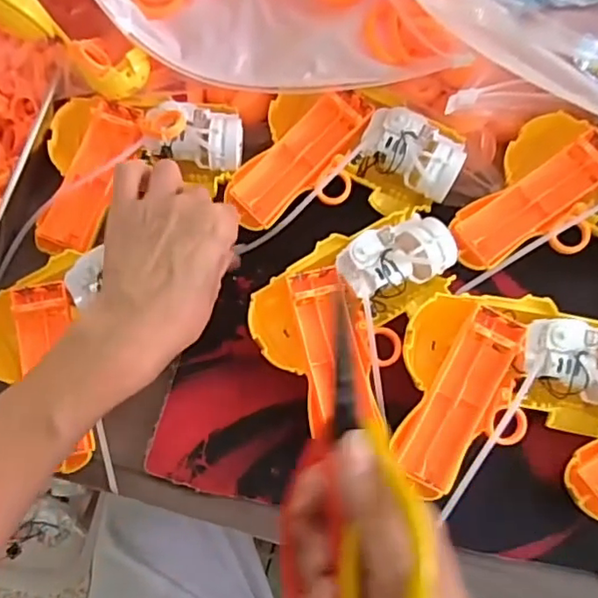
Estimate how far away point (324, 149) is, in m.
0.39
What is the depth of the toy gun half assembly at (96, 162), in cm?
40.0
